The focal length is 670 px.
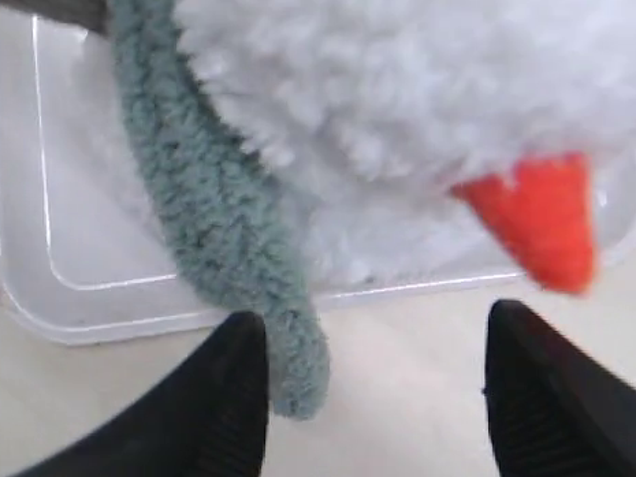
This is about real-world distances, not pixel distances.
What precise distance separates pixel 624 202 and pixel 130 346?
214 mm

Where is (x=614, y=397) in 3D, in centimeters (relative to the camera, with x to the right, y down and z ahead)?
(3.6, 1.9, 8.2)

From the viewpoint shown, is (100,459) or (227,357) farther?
(227,357)

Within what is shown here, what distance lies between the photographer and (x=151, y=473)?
69mm

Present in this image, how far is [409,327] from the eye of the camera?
0.278 metres

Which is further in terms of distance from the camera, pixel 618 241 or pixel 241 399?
pixel 618 241

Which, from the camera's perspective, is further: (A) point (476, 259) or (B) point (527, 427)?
(A) point (476, 259)

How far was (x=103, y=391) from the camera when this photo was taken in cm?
26.2

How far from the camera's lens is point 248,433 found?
4.13 inches

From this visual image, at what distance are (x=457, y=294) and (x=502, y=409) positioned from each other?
0.174 metres

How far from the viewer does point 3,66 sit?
0.840 feet

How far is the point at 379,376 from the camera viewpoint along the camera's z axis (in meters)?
0.276

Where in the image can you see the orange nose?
(536, 219)

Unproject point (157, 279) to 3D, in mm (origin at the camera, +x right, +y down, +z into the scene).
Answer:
(-61, 16, 264)

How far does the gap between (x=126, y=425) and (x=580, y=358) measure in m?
0.060

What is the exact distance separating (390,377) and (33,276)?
14.2cm

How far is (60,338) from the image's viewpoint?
10.20 inches

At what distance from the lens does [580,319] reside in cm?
28.8
